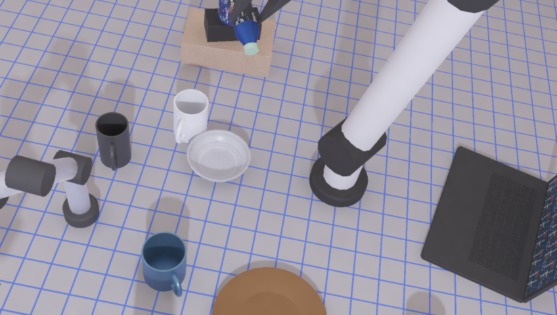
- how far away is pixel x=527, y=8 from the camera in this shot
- 6.4 feet
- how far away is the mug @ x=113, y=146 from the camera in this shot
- 4.4 feet
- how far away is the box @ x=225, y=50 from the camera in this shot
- 5.2 feet
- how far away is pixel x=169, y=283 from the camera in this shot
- 4.1 feet
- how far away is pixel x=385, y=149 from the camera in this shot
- 5.1 feet
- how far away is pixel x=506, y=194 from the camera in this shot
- 4.9 feet
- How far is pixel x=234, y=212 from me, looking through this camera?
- 4.6 feet
